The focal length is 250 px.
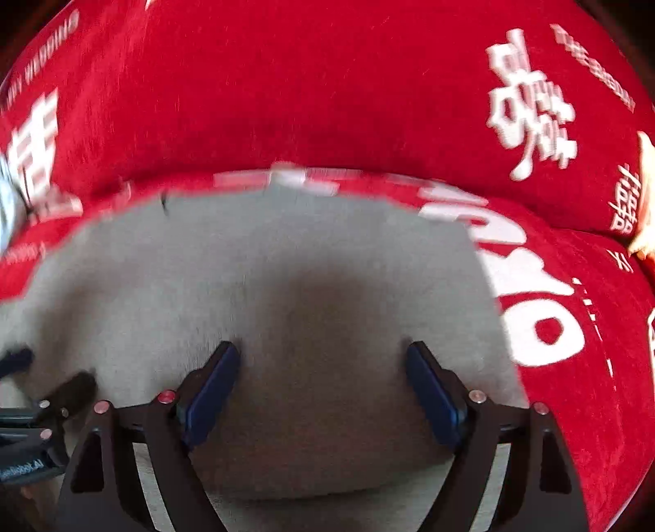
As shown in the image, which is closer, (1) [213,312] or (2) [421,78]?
(1) [213,312]

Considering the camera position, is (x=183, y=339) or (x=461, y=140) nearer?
(x=183, y=339)

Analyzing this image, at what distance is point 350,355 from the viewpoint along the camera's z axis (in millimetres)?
124

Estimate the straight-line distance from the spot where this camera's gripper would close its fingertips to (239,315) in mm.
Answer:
52

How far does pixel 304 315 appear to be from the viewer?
0.139 meters

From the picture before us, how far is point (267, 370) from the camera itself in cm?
11.7

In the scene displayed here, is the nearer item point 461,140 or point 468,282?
point 468,282

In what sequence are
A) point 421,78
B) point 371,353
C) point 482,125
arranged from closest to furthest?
point 371,353
point 421,78
point 482,125

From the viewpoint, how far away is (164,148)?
22.3cm

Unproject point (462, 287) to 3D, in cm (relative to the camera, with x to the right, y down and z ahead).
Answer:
(8.9, 0.5, 14.1)

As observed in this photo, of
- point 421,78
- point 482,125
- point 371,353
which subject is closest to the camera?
point 371,353

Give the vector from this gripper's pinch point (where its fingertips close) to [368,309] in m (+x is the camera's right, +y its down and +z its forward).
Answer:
(0.025, -0.020, 0.010)

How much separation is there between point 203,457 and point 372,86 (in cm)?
29.4

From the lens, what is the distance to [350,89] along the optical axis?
0.599 ft

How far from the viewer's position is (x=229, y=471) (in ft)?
0.267

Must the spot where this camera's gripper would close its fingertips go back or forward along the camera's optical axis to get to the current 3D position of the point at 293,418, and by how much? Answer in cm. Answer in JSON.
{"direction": "back", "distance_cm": 2.6}

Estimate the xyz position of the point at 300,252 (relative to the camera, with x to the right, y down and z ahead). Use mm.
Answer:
(-14, -19, 172)

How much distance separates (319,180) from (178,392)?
248mm

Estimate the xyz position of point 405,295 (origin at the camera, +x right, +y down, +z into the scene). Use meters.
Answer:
(0.049, 0.009, 0.141)

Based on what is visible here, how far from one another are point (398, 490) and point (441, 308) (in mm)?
100

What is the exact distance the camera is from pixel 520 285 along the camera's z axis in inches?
6.58

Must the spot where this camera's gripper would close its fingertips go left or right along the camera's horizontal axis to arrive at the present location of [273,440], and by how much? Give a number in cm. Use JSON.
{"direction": "left", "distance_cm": 2.2}

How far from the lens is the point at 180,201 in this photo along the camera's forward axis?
0.232 metres

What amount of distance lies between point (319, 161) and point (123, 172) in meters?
0.270

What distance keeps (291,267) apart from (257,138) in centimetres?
16.1

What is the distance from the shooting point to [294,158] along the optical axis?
254 mm

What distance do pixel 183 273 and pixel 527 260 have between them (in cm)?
30.9
